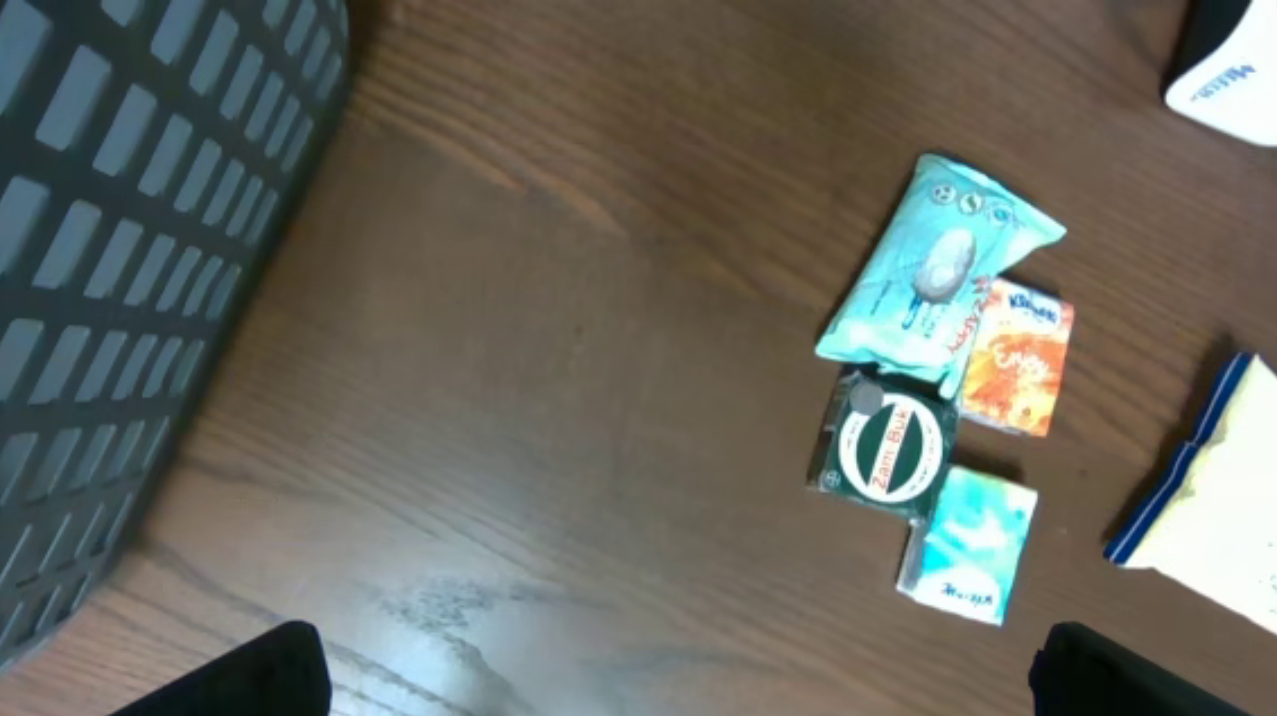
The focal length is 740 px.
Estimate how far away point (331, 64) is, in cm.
31.5
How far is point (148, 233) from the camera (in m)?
0.24
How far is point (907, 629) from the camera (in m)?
0.41
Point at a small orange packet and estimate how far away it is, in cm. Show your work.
Location: (1022, 337)
Edge pixels: (1000, 429), (1036, 291)
Size in pixels = √((1036 - 1000)² + (429 - 291)²) = 143 px
Real size ≈ 7.5 cm
Depth = focal length · real size / size in pixels = 740 · 7.5 / 143 = 38.8 cm
